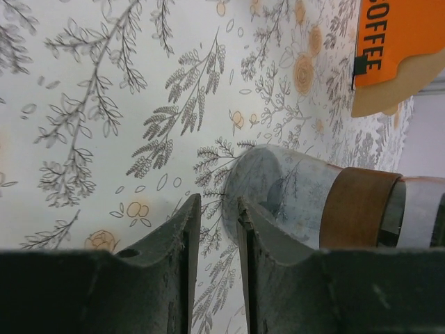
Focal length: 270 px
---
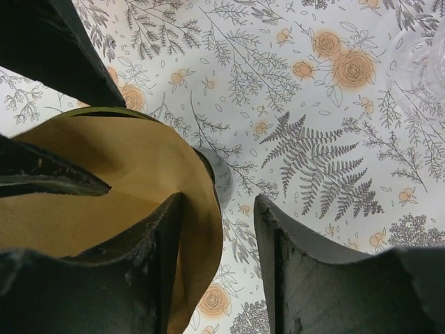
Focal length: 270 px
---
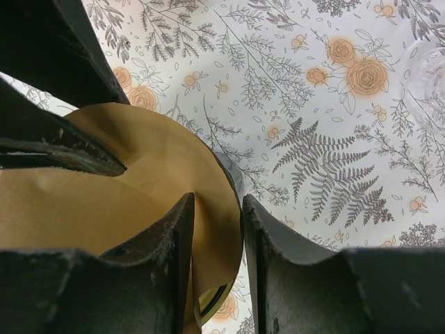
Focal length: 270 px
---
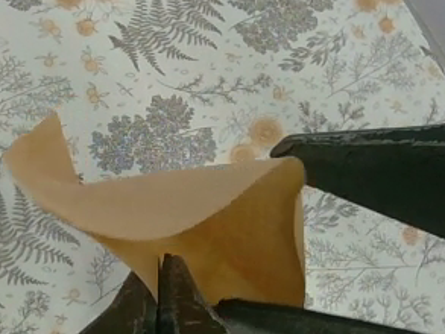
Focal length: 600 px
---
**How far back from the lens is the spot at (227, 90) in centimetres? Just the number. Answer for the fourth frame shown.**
65.2

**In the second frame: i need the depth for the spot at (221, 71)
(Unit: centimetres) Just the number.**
32.0

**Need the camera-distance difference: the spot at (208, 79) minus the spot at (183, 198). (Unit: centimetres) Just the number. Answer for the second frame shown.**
17.5

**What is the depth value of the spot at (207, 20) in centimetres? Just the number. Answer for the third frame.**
32.4

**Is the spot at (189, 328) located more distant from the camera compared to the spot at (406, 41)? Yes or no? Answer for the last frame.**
No.

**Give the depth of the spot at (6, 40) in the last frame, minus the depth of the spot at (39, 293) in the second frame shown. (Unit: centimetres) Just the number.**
54.4

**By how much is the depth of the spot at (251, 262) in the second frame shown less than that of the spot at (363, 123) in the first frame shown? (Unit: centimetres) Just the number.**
9.6

